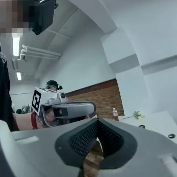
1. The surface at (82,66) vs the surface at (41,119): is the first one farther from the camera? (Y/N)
Y
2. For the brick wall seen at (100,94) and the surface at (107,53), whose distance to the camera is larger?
The brick wall seen at (100,94)
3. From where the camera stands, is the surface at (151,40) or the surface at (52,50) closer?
The surface at (151,40)
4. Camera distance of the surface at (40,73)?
11.6 ft
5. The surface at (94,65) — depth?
4.5 ft
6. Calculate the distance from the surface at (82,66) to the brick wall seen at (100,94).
2.5 ft
